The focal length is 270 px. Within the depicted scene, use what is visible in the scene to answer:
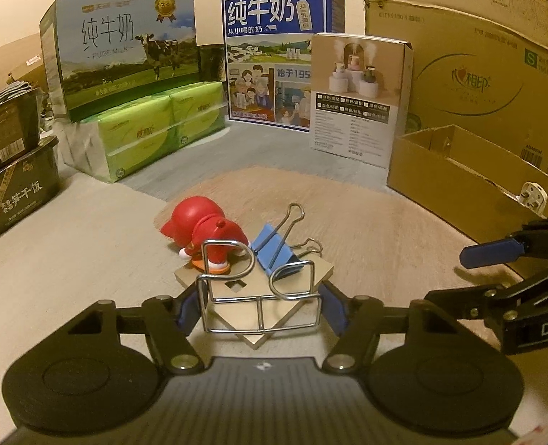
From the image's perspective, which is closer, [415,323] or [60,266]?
[415,323]

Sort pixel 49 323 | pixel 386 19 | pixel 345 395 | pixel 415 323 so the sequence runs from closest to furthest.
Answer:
pixel 345 395 < pixel 415 323 < pixel 49 323 < pixel 386 19

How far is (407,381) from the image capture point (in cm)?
4.9

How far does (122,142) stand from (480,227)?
0.440 m

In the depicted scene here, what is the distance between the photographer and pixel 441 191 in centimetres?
24.2

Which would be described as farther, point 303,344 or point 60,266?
point 60,266

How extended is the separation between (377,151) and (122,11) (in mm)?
443

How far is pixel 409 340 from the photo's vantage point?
0.213 feet

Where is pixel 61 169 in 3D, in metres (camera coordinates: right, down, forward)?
(-0.401, -0.100, 0.381)

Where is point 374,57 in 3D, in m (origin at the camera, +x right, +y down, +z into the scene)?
(0.130, -0.209, 0.275)

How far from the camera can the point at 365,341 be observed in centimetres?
6.9

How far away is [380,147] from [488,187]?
174 mm

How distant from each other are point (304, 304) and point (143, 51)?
1.427 ft

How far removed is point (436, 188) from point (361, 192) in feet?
0.291

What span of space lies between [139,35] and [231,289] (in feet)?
1.353

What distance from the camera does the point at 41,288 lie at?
170mm

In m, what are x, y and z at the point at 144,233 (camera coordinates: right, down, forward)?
(-0.125, 0.011, 0.237)

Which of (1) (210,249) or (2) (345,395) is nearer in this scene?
(2) (345,395)

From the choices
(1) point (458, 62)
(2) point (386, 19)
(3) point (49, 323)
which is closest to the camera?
(3) point (49, 323)

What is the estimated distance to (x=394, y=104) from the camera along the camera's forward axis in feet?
0.973

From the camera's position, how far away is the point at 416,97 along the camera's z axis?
14.94 inches

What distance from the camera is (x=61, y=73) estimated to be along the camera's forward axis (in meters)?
0.234

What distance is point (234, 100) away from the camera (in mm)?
511
